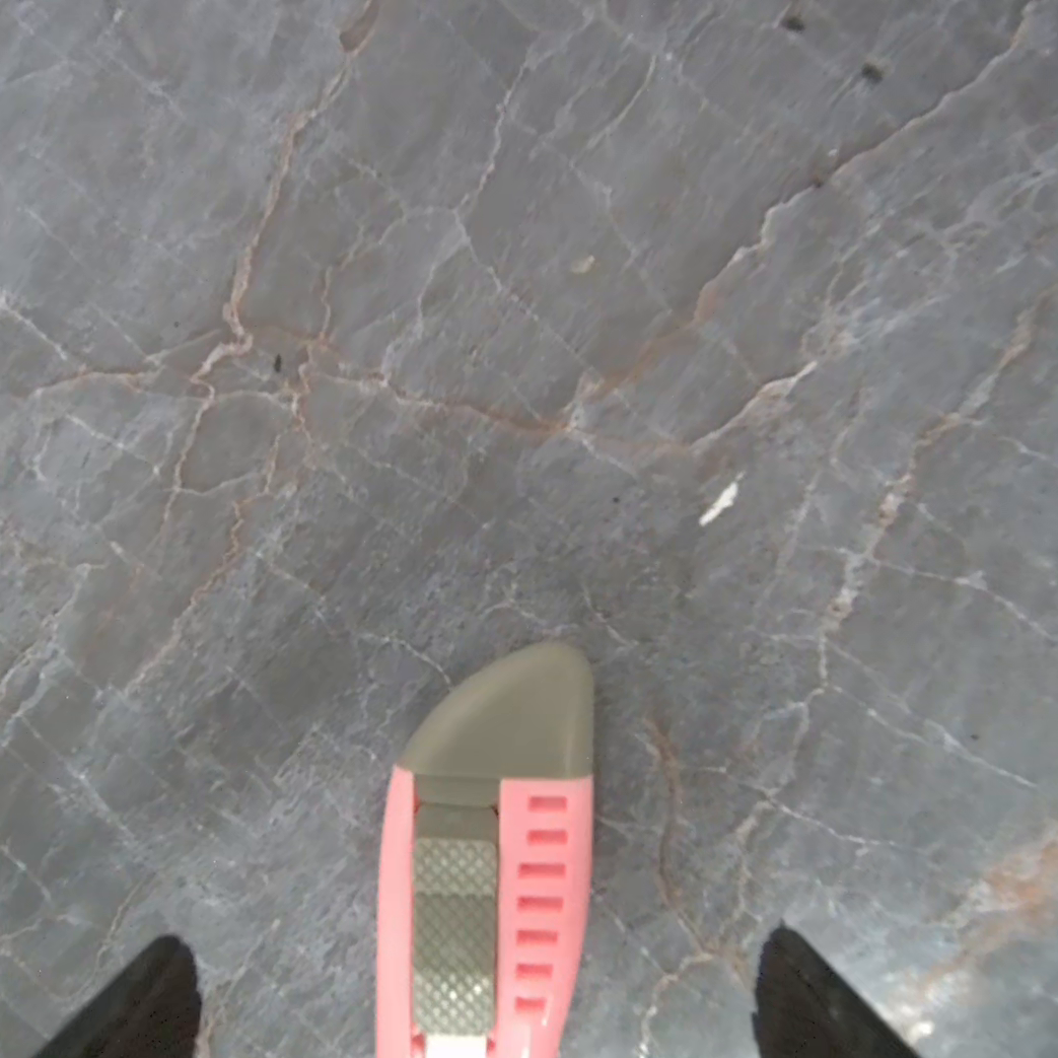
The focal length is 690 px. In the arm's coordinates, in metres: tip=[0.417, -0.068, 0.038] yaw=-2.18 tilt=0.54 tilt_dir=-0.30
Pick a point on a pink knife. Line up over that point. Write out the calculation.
Pink knife: pixel (487, 863)
Going straight down, the gripper lands at: (480, 941)
Error right in the picture ≈ 0.001 m
Error up in the picture ≈ 0.012 m
Picture right, in the arm's axes = (cos(yaw), sin(yaw)) = (cos(-2.18), sin(-2.18)) = (-0.572, -0.820)
Picture up, in the arm's axes = (-sin(yaw), cos(yaw)) = (0.820, -0.572)
Move = error right * picture right + error up * picture up = 0.001 * (-0.572, -0.820) + 0.012 * (0.820, -0.572) = (0.009, -0.008) m
New position = tip + move = (0.417, -0.068) + (0.009, -0.008) = (0.426, -0.076) m
Distance to move = sqrt(0.009^2 + (-0.008)^2) = 0.012 m
Already lined up (within 0.02 m)? 0.012 < 0.02, so yes
